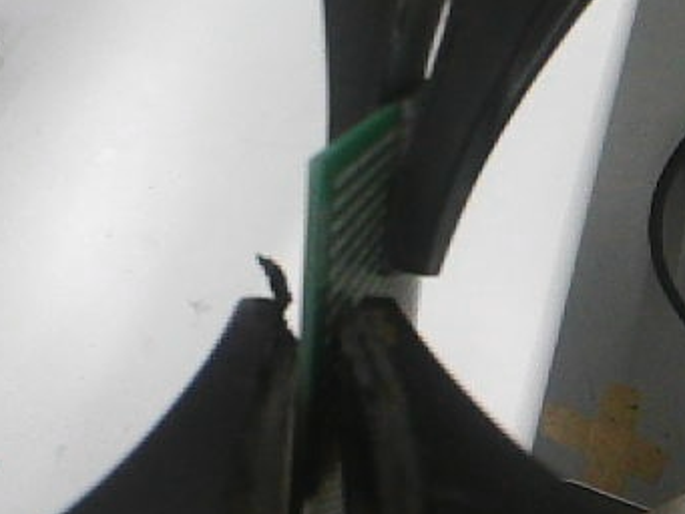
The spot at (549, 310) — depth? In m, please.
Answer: 0.335 meters.
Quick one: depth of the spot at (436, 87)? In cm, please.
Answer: 12.7 centimeters.
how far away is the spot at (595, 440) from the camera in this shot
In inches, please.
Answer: 45.0 inches.
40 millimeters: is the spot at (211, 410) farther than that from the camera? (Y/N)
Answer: Y.
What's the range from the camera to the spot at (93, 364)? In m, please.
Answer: 0.303 meters.
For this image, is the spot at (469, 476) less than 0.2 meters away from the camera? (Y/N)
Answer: Y.
